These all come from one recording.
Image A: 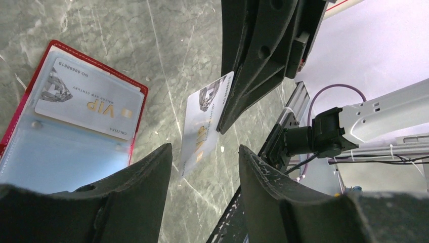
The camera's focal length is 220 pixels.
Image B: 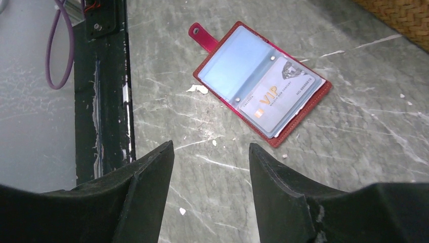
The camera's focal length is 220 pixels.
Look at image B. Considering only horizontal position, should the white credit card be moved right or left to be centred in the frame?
Left
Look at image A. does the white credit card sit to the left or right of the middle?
Left
